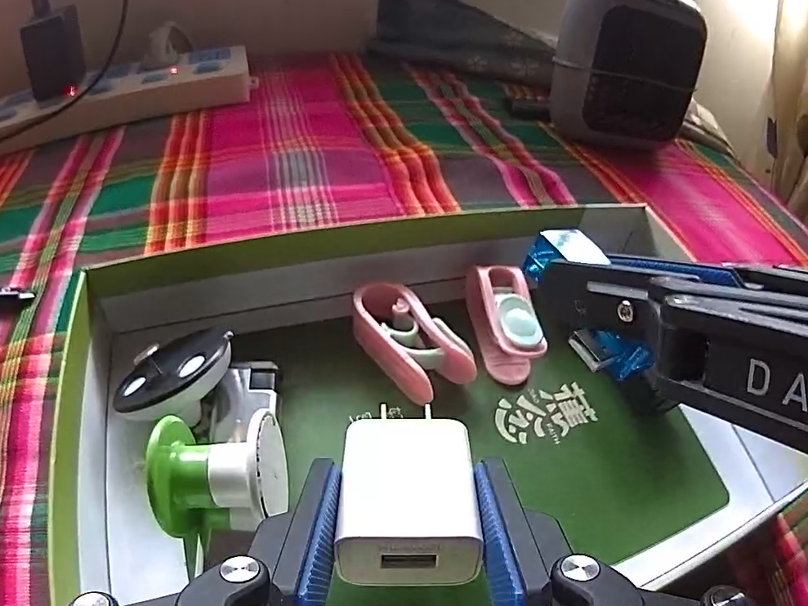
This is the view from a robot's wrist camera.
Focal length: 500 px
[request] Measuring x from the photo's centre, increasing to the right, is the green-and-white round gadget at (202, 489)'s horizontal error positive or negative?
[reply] negative
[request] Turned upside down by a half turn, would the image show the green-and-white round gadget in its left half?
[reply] no
